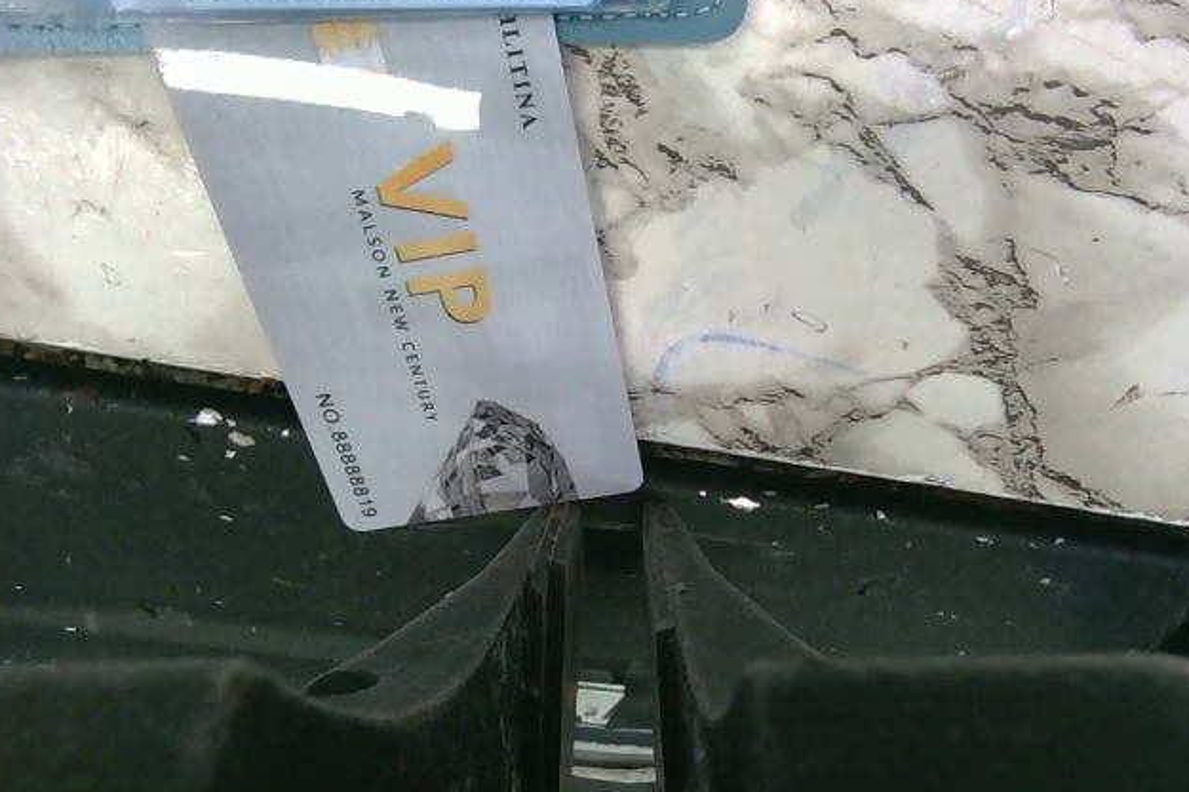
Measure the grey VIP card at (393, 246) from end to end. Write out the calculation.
Actual size ≈ 7.8 cm
Endpoints: (350, 24), (447, 517)
Apparent size = sqrt((447 - 350)^2 + (517 - 24)^2) = 502 px
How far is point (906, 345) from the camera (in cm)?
13.7
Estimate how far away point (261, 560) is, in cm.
14.9
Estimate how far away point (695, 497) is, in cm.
14.9
